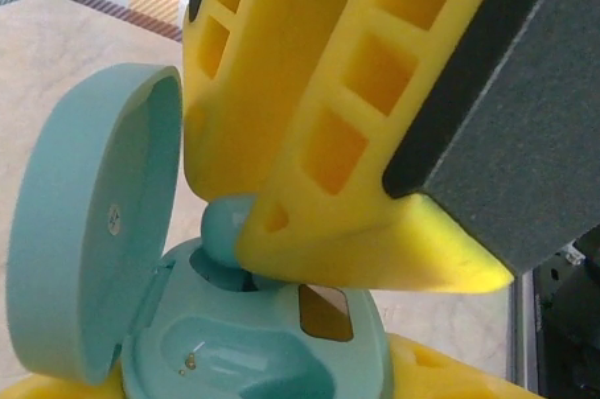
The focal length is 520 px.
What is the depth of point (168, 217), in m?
0.10
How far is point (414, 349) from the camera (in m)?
0.08
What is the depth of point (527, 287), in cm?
47.1
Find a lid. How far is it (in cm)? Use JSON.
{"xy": [70, 305], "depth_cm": 5.6}
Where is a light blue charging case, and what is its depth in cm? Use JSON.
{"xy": [176, 312], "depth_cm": 7.9}
